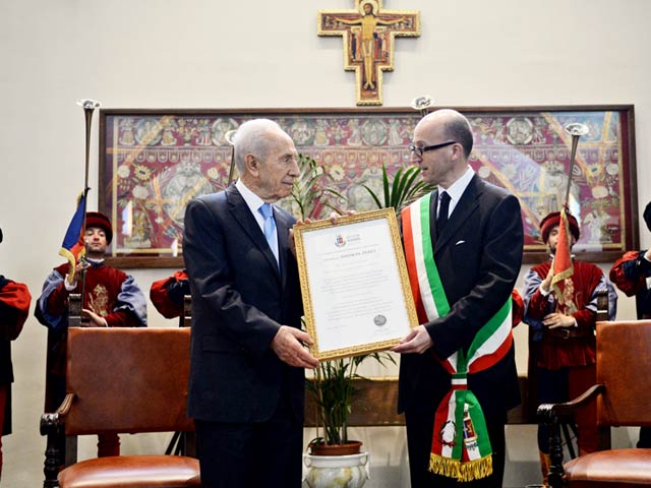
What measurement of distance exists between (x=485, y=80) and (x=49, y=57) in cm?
285

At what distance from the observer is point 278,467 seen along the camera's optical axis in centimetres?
258

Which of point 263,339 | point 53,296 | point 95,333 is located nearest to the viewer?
point 263,339

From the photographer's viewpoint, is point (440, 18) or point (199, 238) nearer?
point (199, 238)

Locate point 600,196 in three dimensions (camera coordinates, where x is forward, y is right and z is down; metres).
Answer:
(5.52, 1.77, -0.30)

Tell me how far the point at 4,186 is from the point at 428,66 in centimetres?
284

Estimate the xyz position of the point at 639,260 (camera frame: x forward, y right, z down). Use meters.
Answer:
(4.73, 1.72, 0.09)

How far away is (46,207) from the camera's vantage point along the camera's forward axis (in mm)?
5500

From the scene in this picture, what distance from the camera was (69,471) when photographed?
292cm

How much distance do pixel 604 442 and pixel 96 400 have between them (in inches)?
75.3

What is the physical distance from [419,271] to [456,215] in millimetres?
219

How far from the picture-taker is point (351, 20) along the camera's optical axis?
18.5 ft

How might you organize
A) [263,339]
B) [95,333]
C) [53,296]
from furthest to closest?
[53,296] > [95,333] > [263,339]

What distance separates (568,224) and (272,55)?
2.20 meters

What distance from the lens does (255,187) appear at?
276 centimetres

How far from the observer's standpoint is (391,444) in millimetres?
5316

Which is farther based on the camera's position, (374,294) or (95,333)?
(95,333)

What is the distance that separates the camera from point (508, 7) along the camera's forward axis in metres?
5.70

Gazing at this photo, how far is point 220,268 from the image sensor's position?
2600 mm

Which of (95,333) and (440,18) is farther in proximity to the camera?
(440,18)

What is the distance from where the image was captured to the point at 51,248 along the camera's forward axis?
546 cm

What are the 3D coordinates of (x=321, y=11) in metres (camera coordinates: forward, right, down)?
(5.64, -0.02, -1.52)

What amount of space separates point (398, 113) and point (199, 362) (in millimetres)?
3323
